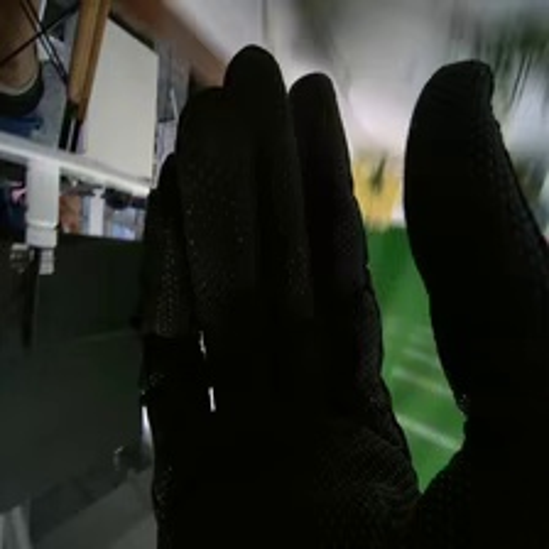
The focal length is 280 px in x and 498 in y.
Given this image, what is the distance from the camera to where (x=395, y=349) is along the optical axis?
1.335 m

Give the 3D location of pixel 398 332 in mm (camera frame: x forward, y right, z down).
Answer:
(1329, 582, 161)

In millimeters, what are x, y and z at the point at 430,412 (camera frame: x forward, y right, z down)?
(1247, 693, 358)

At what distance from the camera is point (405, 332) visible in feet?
4.307

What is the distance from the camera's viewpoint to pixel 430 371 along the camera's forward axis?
4.119ft

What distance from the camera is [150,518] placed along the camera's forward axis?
3.133 metres

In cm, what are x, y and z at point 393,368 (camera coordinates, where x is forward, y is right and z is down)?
(133.8, 56.3, 26.3)

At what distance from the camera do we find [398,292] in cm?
132.9

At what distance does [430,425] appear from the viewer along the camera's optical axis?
49.01 inches

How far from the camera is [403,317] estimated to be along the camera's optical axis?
1.318 metres

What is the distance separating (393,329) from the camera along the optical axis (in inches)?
52.78

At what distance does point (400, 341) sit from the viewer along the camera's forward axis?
132.4 centimetres
